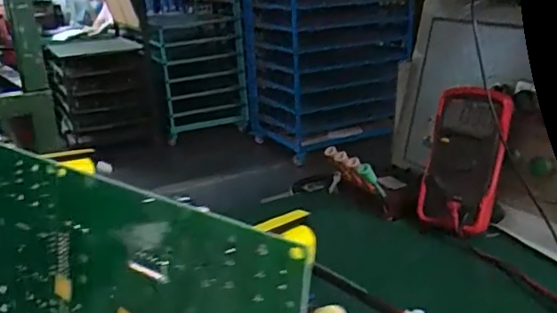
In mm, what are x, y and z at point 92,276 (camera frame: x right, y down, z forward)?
(-75, 48, 221)

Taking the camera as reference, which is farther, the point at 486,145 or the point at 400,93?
the point at 400,93

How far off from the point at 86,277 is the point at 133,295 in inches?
1.14

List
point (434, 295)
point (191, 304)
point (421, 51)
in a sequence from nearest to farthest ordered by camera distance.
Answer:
1. point (191, 304)
2. point (434, 295)
3. point (421, 51)

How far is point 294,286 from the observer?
16.2cm

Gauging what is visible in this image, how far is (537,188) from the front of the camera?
2.316 ft

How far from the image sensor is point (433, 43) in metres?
0.919

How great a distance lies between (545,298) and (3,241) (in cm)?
54.1

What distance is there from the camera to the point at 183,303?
192 mm

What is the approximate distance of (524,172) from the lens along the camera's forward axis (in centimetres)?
72.7

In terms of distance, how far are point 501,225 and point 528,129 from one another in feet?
0.444

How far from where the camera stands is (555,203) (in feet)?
2.264

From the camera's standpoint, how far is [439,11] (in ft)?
2.914

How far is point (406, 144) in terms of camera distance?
37.99 inches

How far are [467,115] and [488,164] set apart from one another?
74mm

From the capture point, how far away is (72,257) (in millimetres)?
224

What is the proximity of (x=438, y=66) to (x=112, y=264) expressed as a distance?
2.656 ft

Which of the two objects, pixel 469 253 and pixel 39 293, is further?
pixel 469 253

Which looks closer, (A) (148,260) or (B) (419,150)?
(A) (148,260)

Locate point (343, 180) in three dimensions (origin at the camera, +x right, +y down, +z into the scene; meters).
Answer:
(0.105, 0.039, 0.893)

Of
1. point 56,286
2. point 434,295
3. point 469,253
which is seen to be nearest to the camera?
point 56,286

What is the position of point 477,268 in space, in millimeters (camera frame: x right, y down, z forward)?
(238, 135, 654)

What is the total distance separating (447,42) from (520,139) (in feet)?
0.797
